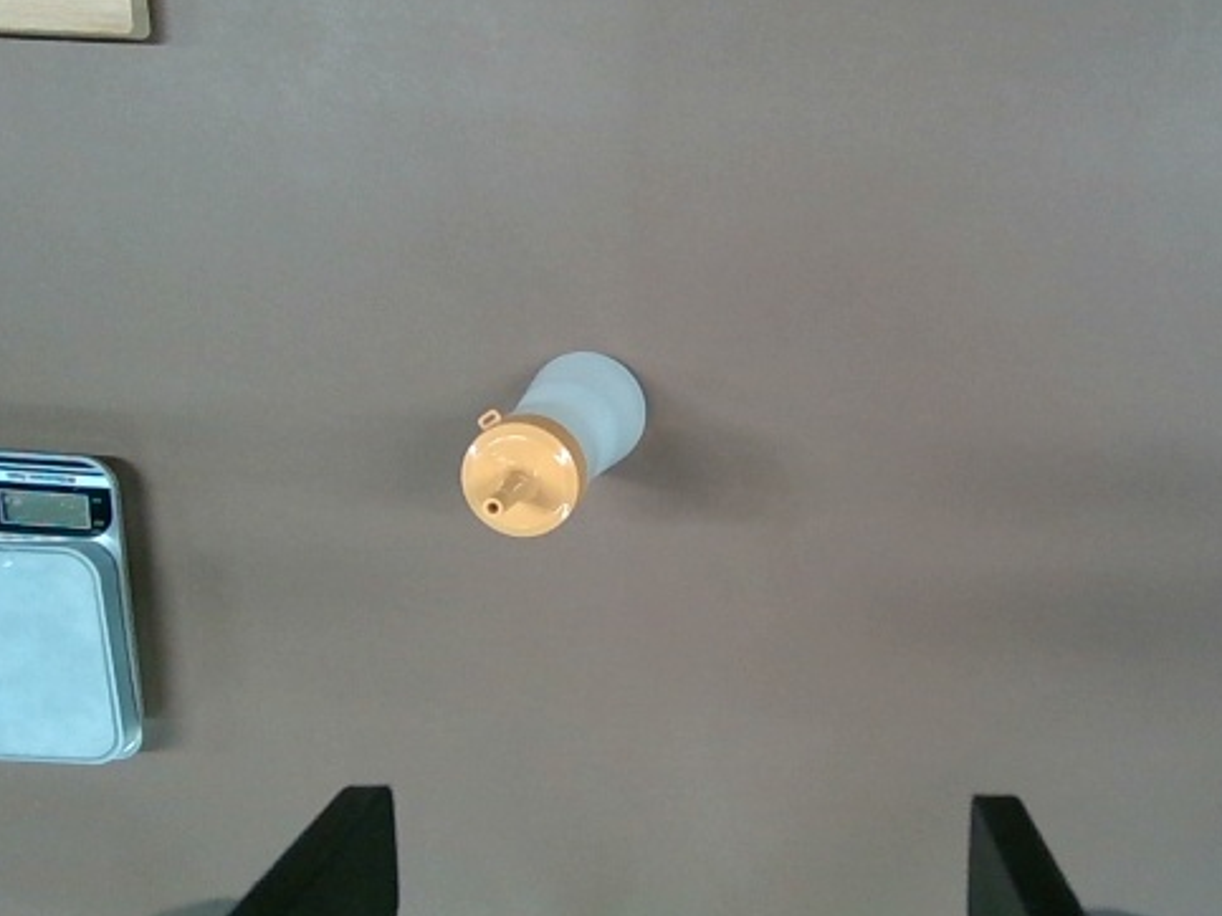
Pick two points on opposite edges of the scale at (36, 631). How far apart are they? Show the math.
Actual size ~ 19.8 cm
Edge pixels: (40, 454), (40, 760)
Apparent size = 760 - 454 = 306 px
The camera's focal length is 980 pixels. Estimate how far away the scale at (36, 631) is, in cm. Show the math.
Distance from the camera = focal length * actual size / apparent size = 980 * 19.8 / 306 = 63.4 cm
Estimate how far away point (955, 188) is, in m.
0.549
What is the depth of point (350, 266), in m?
0.570
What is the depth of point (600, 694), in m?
0.635
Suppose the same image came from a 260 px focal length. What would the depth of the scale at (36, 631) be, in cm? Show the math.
Distance from the camera = focal length * actual size / apparent size = 260 * 19.8 / 306 = 16.8 cm
